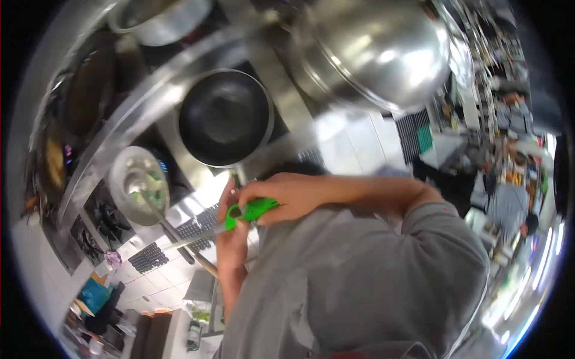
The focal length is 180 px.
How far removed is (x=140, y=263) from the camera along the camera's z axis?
4.744 ft

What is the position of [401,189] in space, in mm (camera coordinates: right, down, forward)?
(217, 24, 305)

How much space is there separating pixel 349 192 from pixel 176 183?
23.66 inches

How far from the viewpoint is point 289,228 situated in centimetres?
35.4

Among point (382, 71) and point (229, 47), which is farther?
point (229, 47)

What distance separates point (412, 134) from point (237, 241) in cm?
212.2

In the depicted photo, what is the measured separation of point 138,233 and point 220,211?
65.7 centimetres

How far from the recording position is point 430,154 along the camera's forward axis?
5.773 feet

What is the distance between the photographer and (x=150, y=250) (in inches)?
57.47

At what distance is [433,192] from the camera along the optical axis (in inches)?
11.54

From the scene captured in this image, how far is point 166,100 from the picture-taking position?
0.51 meters

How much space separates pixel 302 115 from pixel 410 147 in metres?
1.75

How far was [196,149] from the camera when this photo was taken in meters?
0.50

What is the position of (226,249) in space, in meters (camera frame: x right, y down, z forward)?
(-0.109, 0.130, 0.299)

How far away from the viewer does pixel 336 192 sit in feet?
1.10

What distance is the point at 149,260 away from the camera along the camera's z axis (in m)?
1.46

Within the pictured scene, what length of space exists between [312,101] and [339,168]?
1230 mm

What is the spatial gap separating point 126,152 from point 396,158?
212.5 centimetres

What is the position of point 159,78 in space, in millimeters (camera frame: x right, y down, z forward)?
(-400, -308, 408)
